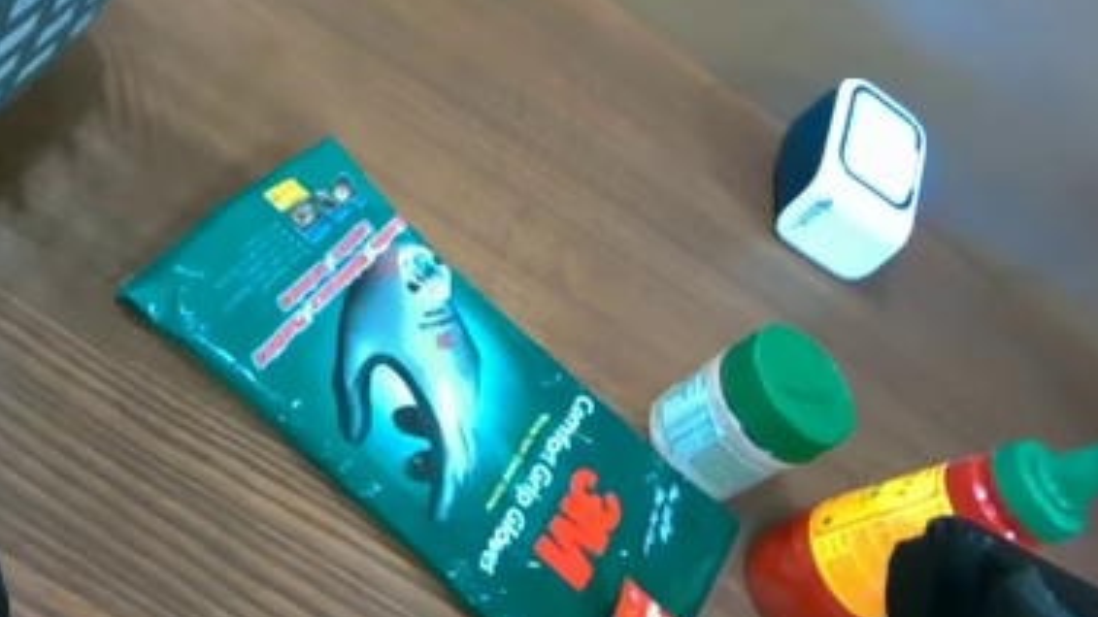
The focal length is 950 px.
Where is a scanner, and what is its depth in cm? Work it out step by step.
Pixel: (854, 181)
Edges: (810, 259), (890, 101)
Apparent size = √((890 - 810)² + (259 - 101)²) = 177 px
Physical size ≈ 13.6 cm
Distance = focal length · physical size / apparent size = 950 · 13.6 / 177 = 73.0 cm
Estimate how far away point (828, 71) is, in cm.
76.3
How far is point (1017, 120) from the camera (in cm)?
75.0
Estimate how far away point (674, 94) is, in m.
0.725
